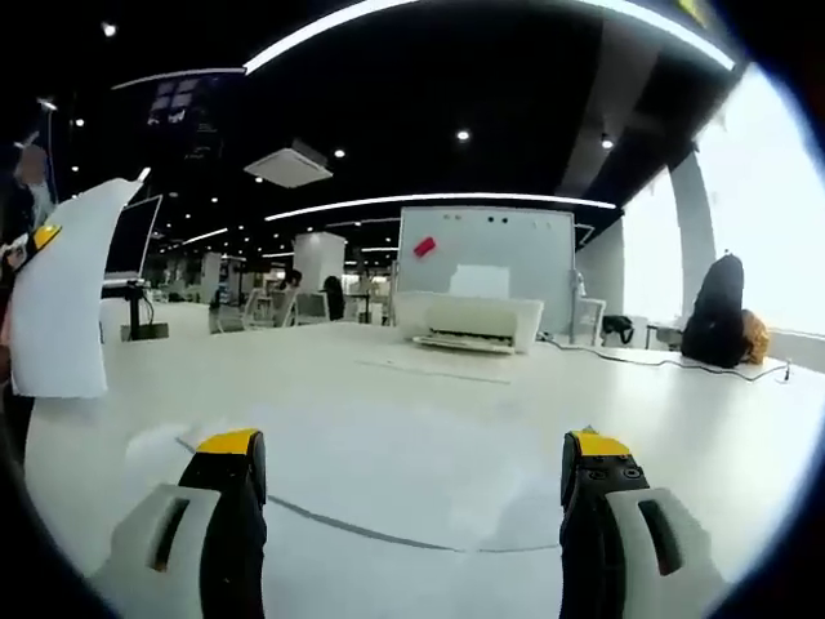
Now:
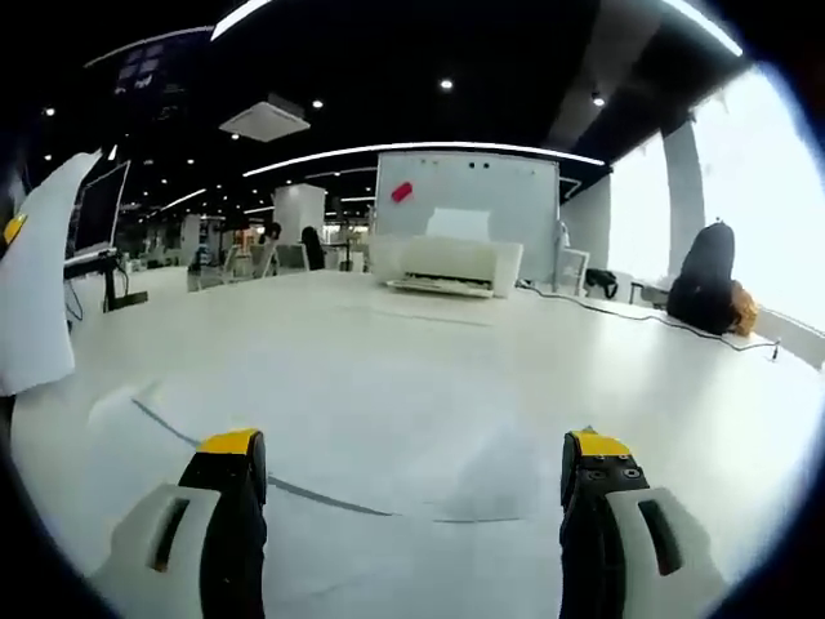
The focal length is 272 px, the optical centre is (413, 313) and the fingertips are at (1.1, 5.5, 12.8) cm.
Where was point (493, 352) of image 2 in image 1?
[513, 404]
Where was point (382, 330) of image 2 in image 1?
[406, 385]
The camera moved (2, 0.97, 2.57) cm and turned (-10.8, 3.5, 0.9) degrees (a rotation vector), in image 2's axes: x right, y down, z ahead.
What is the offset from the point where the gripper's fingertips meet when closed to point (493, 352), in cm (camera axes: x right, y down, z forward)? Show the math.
In image 1: (513, 404)
Lens distortion: small
With the camera's turn undone = (513, 404) rotated by (10.8, -3.5, -0.9) degrees = (492, 347)
Parallax in y = 347 - 352 = -5 px, too small to triangulate
Depth by eye: about 30.2 cm
Right of the camera: about 9.2 cm
Down from the camera: about 4.6 cm
Offset = (right, down, depth) - fingertips = (9.2, 4.6, 30.2) - (1.1, 5.5, 12.8) = (8.1, -0.9, 17.4) cm
Between the fingers? no
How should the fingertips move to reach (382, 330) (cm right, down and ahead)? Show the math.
In image 1: (406, 385)
Lens distortion: small
With the camera's turn undone = (406, 385) rotated by (10.8, -3.5, -0.9) degrees = (390, 333)
Parallax in x = 390 - 382 = 8 px, too small to triangulate
Depth by eye: about 36.0 cm
Right of the camera = (x - centre x) * depth / focal length = (382 - 413) * 36.0 / 272 = -4.1 cm
Down from the camera = (y - centre y) * depth / focal length = (330 - 313) * 36.0 / 272 = 2.2 cm
Offset = (right, down, depth) - fingertips = (-4.1, 2.2, 36.0) - (1.1, 5.5, 12.8) = (-5.2, -3.3, 23.2) cm
Between the fingers? no
